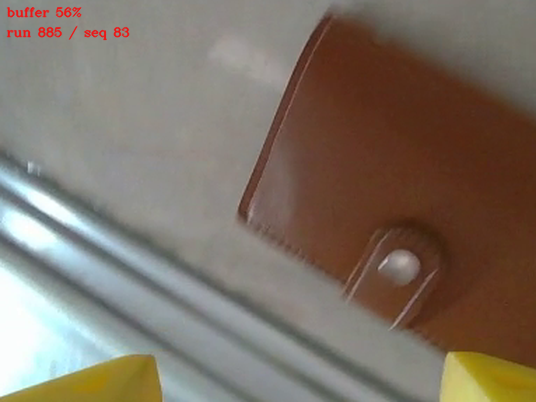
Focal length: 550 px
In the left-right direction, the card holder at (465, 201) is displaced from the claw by 4.6 cm to the right.
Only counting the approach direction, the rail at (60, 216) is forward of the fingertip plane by 14.3 cm.
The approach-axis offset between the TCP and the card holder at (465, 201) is 6.3 cm.
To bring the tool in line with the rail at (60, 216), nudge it left.
